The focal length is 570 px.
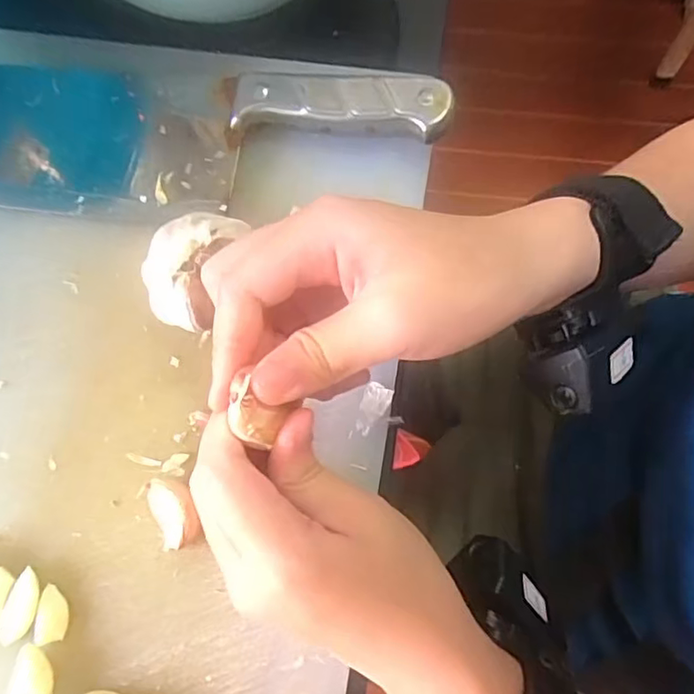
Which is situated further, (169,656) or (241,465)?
(169,656)

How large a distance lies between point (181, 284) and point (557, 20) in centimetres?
142.5

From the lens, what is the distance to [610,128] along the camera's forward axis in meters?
1.24

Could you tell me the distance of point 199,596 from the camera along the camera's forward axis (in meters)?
0.24

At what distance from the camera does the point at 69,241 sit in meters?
0.29

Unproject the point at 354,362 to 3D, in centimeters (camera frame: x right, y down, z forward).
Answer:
(0.2, 0.6, 19.0)

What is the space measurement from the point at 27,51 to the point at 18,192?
0.08 m

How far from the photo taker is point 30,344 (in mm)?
277

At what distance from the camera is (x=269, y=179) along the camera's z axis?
29.6cm

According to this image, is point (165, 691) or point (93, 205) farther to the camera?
point (93, 205)

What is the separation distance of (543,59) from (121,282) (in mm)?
1373

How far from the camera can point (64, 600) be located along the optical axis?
0.786ft

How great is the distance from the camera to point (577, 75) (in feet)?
4.37

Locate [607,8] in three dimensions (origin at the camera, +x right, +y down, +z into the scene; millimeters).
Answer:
(579, -747, 1328)

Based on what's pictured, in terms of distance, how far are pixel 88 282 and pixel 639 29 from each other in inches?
57.17

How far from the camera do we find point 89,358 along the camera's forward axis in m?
0.27

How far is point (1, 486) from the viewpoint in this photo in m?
0.26

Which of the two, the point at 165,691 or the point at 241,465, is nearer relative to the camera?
the point at 241,465

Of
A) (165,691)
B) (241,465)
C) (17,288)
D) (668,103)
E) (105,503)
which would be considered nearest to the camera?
(241,465)

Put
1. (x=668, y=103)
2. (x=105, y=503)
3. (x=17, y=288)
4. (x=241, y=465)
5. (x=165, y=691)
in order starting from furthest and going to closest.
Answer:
(x=668, y=103)
(x=17, y=288)
(x=105, y=503)
(x=165, y=691)
(x=241, y=465)

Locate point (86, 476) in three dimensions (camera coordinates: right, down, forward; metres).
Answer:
(-0.119, 0.060, 0.257)

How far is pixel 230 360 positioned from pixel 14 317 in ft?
0.52

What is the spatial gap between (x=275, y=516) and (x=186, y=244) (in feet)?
0.42
